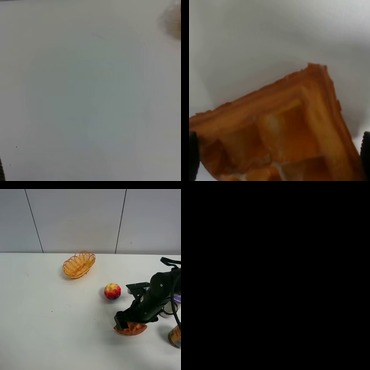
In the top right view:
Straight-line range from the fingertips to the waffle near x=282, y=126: 24 mm.
